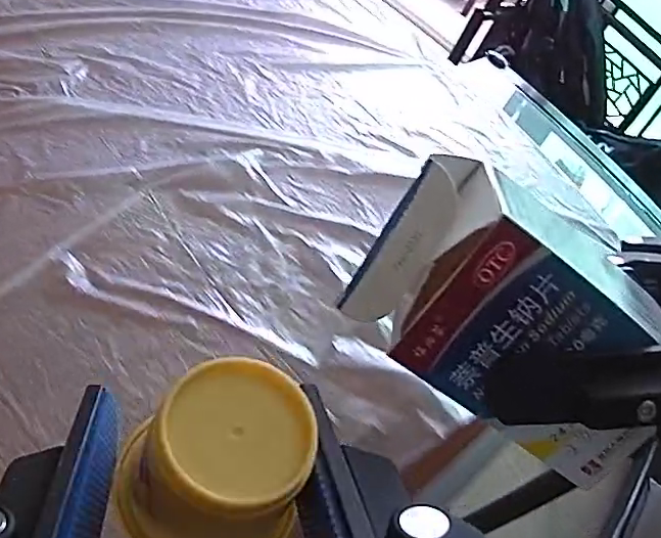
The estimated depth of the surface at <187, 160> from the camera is 28.7 cm.
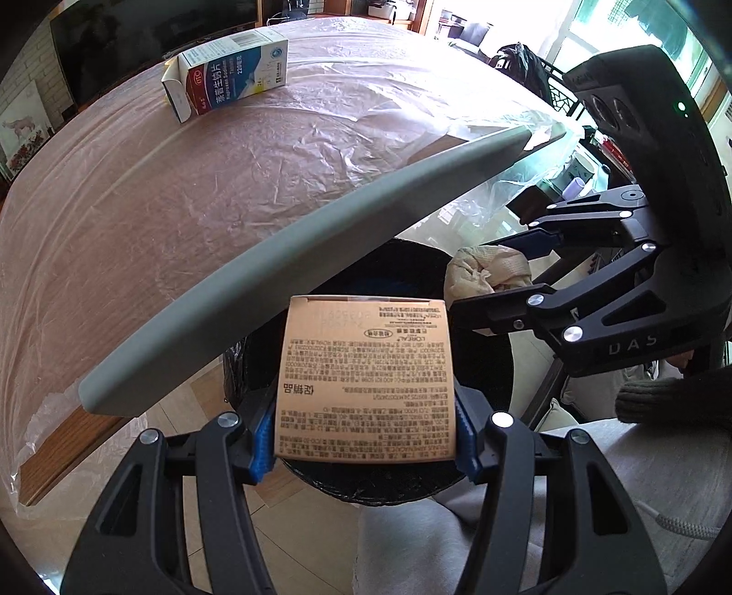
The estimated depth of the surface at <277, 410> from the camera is 7.7 cm.
